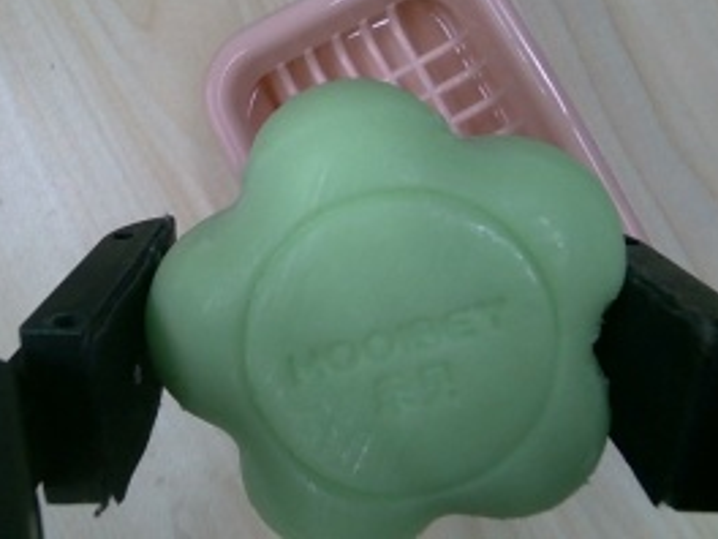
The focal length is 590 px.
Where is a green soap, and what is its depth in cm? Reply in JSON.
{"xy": [376, 306], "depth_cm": 6.0}
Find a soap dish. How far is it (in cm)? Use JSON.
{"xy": [409, 25], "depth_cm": 16.8}
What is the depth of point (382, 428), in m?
0.061
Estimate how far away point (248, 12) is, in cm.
18.9
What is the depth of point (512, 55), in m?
0.155
